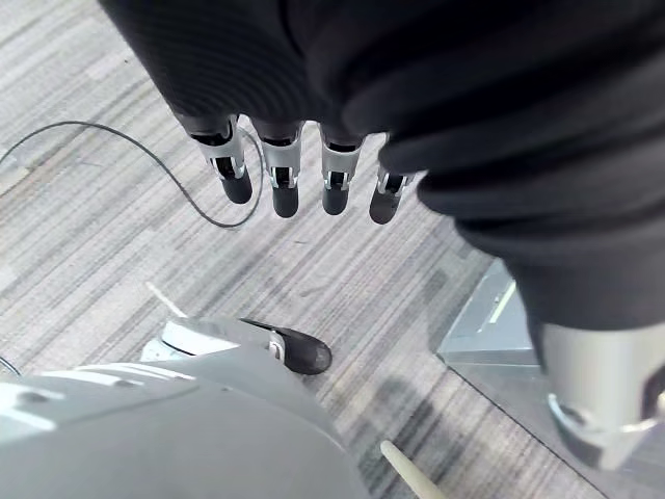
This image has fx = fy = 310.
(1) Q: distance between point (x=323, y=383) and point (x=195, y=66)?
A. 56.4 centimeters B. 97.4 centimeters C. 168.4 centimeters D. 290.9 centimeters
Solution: A.
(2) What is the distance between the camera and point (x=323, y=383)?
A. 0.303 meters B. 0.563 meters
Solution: B.
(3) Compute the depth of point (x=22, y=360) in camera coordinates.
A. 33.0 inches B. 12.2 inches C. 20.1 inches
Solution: C.
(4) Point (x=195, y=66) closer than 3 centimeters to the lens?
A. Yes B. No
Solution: B.
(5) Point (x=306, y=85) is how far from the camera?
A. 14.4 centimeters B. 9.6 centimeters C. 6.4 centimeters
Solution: C.
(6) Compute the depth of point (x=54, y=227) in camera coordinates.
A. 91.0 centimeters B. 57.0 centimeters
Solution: B.
